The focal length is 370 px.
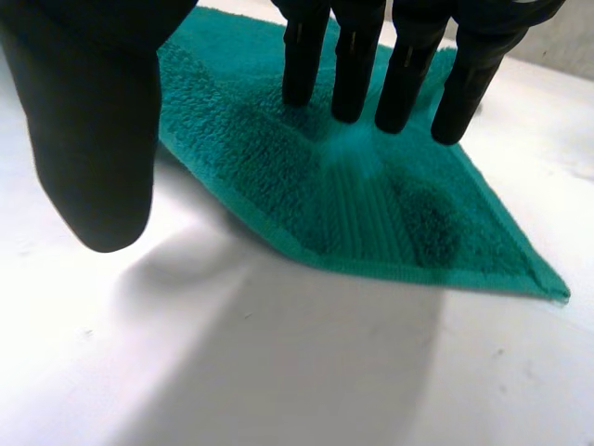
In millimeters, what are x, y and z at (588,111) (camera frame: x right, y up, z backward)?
(319, 118, -391)

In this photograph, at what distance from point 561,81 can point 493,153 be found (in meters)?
0.348

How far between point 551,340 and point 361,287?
7.5 centimetres

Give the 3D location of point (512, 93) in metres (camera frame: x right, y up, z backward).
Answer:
(0.237, 0.137, -0.392)

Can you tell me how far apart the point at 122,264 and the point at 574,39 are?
2.143ft

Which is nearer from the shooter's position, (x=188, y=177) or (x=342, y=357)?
(x=342, y=357)

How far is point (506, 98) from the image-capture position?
0.368 metres

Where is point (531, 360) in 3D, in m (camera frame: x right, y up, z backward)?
(0.085, -0.051, -0.130)

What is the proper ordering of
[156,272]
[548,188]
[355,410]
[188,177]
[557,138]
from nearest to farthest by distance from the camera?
[355,410], [156,272], [188,177], [548,188], [557,138]

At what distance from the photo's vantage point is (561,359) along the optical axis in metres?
0.133

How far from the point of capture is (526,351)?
0.436 ft

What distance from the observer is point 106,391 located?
9.9 cm

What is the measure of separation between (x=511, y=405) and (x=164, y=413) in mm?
106

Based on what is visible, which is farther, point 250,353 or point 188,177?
point 188,177

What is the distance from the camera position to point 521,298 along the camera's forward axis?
0.500 feet

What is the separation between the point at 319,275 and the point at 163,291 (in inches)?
2.24

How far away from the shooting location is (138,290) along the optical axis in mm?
123

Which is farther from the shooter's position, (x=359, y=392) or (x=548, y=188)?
(x=548, y=188)

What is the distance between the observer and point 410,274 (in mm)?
146

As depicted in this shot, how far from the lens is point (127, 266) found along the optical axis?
129mm

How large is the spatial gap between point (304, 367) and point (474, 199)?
0.126m

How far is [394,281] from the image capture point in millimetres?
146

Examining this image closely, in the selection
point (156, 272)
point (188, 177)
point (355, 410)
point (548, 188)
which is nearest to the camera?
point (355, 410)
